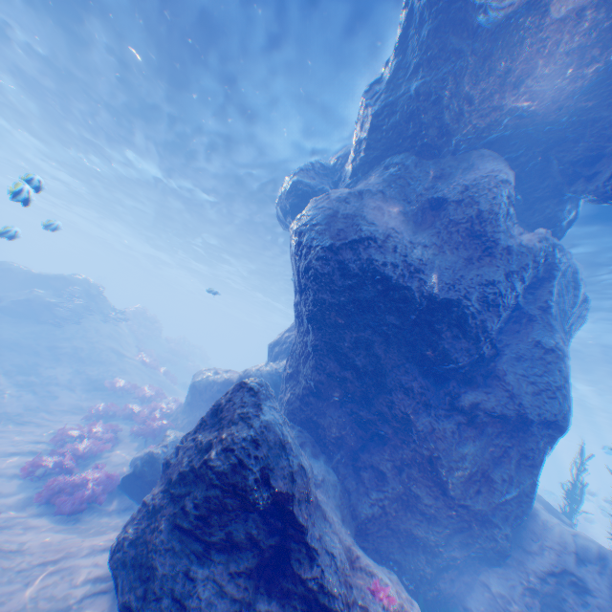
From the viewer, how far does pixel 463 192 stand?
22.6 ft

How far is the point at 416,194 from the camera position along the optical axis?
736cm

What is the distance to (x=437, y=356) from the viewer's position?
6.52 meters

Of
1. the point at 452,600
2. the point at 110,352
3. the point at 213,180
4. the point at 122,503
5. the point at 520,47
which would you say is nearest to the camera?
the point at 520,47

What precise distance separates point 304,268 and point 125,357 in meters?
18.8

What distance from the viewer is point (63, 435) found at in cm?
1096

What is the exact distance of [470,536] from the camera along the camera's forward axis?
6625 mm

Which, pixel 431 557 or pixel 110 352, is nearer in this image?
pixel 431 557

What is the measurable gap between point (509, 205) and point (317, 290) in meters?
4.66

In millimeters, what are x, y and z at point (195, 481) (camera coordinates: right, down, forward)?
(-1700, 2701, 4711)

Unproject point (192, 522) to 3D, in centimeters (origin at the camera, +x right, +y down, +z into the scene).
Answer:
(-163, 312, 440)

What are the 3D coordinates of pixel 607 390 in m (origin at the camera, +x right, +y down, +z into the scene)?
(26.13, 7.33, 26.50)

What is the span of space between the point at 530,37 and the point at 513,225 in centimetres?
349

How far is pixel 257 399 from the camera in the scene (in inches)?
203

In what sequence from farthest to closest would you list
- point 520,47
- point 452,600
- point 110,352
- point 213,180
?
point 110,352, point 213,180, point 452,600, point 520,47

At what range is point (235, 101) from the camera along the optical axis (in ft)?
39.4

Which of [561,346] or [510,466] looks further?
[561,346]

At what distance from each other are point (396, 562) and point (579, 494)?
9.57 metres

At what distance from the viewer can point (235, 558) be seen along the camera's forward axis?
4391mm

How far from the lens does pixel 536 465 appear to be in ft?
21.6

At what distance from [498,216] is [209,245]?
28.5 meters

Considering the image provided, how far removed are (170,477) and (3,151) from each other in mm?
38876

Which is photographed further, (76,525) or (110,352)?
(110,352)
